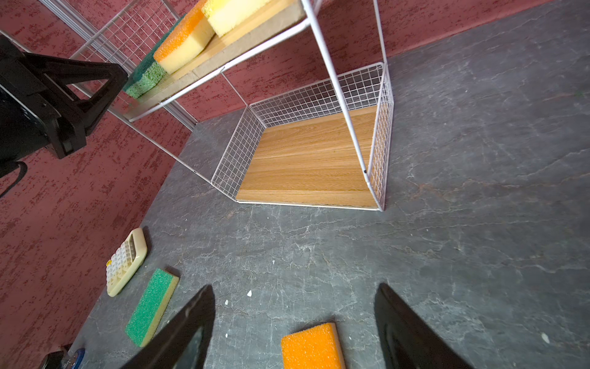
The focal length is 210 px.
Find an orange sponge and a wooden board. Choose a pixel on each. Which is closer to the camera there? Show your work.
Orange sponge: pixel (312, 349), depth: about 23.4 cm
Wooden board: pixel (304, 168), depth: about 38.8 cm
Compare the depths: 23.4 < 38.8
Answer: orange sponge
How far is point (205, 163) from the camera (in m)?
0.628
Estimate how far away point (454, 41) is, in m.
0.372
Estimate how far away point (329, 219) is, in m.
0.328
